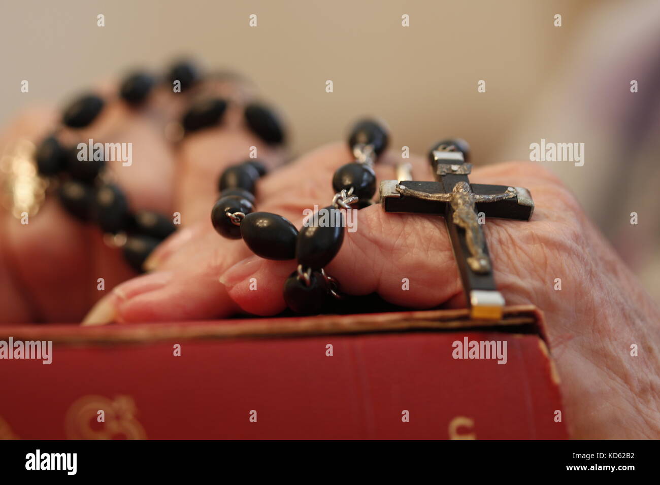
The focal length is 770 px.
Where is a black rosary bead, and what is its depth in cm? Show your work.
Location: (321, 238)
Edges: (305, 267), (336, 208)
Apparent span = √((336 − 305)² + (267 − 208)²) = 67 px
Real span ≈ 1.5 cm
Depth = focal length × real span ÷ apparent span = 770 × 1.5 ÷ 67 = 17.2 cm
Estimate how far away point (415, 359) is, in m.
0.164
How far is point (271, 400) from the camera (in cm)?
16.8
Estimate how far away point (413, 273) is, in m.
0.181
